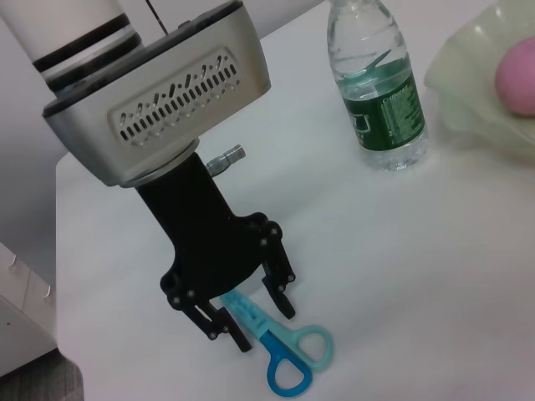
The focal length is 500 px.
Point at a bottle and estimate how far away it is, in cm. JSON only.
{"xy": [378, 83], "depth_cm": 39.4}
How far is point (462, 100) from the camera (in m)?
0.434
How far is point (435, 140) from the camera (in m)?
0.461
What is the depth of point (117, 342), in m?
0.438
